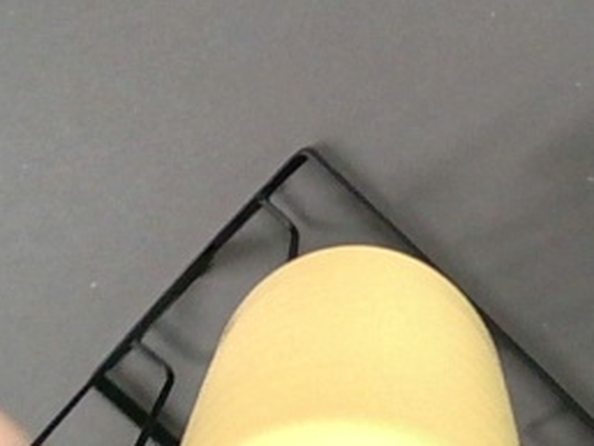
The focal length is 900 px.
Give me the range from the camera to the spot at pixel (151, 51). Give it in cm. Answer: 34.9
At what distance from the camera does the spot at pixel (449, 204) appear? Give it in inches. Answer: 13.6
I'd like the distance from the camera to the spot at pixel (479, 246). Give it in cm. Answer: 34.8
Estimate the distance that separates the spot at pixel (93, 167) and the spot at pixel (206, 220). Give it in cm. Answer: 4.9
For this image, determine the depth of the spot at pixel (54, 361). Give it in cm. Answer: 38.0
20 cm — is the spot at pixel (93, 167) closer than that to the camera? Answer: no
